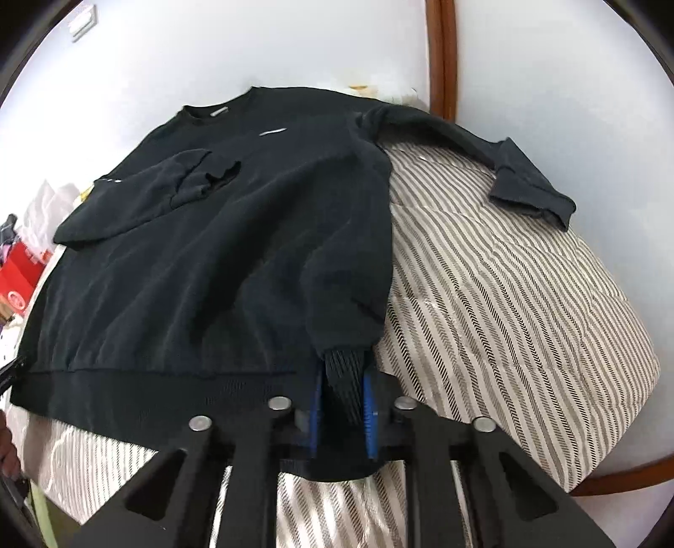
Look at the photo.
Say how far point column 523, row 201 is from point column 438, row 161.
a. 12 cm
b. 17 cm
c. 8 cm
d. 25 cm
a. 12 cm

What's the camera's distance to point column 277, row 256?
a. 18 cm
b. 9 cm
a. 18 cm

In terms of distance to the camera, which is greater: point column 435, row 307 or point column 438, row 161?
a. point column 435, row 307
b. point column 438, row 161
b. point column 438, row 161

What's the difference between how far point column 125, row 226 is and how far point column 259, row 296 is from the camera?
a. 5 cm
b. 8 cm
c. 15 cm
b. 8 cm

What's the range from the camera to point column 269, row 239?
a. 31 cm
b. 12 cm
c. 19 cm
c. 19 cm

